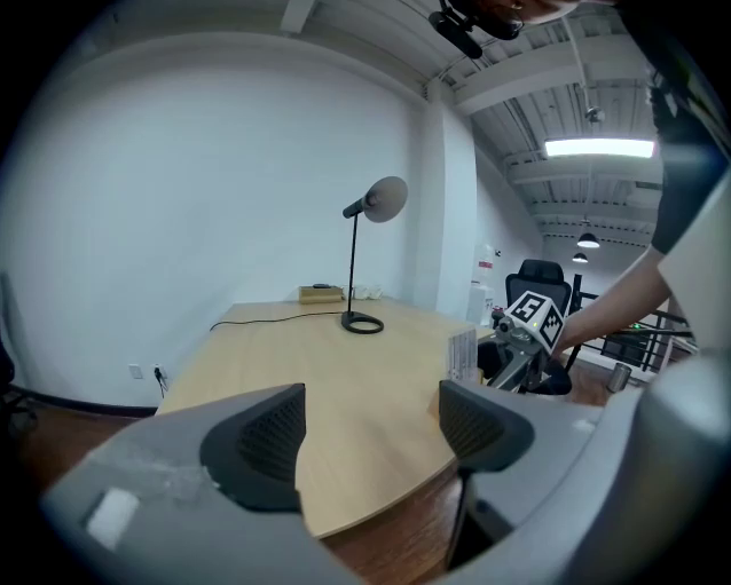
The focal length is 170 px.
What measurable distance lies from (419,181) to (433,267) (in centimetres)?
73.9

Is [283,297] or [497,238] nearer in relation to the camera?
[283,297]

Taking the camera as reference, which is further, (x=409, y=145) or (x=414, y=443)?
(x=409, y=145)

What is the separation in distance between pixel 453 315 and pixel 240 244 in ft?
5.25

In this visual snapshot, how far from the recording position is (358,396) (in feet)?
0.90

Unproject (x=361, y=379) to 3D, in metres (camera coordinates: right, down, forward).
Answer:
(-0.009, 0.175, 0.324)

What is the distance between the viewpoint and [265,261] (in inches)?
33.96

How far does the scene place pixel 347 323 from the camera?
24.02 inches

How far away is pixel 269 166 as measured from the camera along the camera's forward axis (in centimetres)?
75.8

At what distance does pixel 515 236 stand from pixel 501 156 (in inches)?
54.94

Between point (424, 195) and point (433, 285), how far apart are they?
2.445 feet

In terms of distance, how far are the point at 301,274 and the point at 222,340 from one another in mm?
616

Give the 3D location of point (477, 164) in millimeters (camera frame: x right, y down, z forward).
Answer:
(1360, -1590, 1615)

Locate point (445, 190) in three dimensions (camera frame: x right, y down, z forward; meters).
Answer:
(0.583, -0.757, 1.103)

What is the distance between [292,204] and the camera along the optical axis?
0.87m

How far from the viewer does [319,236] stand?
98.0cm

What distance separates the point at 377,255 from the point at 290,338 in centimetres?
87.6

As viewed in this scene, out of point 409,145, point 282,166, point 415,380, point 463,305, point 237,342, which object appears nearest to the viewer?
point 415,380

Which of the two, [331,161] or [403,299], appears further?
[403,299]

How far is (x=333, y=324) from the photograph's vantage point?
625 millimetres

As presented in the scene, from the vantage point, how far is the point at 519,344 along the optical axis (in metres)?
0.20

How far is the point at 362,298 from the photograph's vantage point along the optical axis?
42.87 inches

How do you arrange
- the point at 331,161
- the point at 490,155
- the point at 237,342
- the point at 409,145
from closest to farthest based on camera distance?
the point at 237,342
the point at 331,161
the point at 409,145
the point at 490,155
